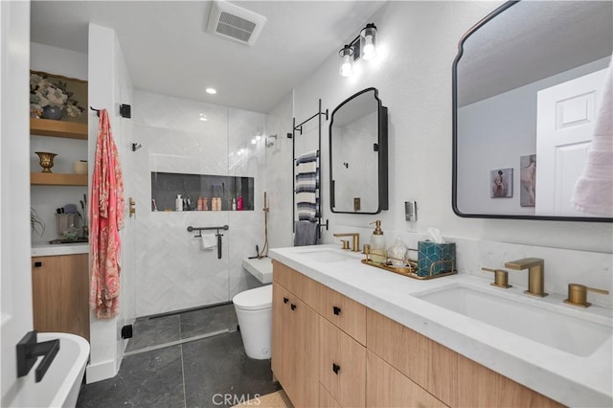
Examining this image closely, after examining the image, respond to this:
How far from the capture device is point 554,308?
0.77 meters

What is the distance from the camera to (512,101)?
3.20ft

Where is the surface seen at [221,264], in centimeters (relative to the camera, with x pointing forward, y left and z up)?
(317, 104, -75)

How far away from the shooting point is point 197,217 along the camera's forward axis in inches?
121

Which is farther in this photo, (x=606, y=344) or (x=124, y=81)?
(x=124, y=81)

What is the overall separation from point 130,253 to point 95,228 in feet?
2.50

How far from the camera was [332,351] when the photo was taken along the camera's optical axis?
1132 millimetres

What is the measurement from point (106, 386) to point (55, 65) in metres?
2.47

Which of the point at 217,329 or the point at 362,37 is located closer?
the point at 362,37

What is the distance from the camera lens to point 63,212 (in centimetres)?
208

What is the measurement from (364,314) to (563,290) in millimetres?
649

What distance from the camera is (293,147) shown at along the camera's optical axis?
2.72m

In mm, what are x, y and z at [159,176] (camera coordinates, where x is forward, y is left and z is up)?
(2932, 1675, 311)

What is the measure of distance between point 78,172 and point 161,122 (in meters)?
1.08

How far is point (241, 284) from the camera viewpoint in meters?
3.28

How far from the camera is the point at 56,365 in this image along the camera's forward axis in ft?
4.05

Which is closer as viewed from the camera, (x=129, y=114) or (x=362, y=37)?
(x=362, y=37)

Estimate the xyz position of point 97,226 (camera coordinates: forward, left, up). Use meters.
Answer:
(1.75, 1.43, -0.15)

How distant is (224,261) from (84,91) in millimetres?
2123

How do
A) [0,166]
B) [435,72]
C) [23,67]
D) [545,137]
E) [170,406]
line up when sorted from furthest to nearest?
[170,406] → [435,72] → [545,137] → [23,67] → [0,166]

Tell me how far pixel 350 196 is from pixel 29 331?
1667 mm

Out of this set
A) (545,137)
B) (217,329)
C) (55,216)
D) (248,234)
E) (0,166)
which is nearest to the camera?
(0,166)

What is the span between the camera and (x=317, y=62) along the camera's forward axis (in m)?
2.23
